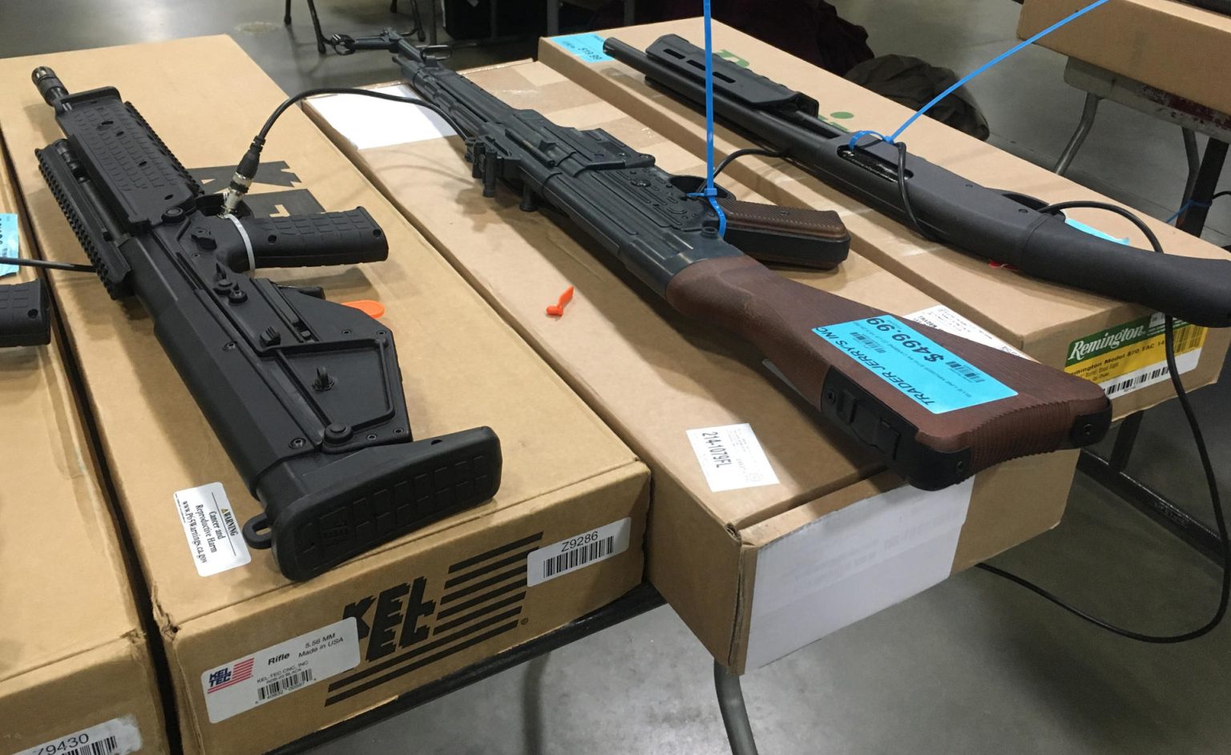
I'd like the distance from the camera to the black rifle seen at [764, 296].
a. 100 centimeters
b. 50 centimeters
a
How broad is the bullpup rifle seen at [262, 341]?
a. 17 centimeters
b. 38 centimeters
a
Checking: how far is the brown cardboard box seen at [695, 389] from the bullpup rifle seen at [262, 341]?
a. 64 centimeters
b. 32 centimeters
b
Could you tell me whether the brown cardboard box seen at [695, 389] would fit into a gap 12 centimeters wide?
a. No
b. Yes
a
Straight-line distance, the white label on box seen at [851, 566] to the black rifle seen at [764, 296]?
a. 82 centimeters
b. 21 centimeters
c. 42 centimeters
b
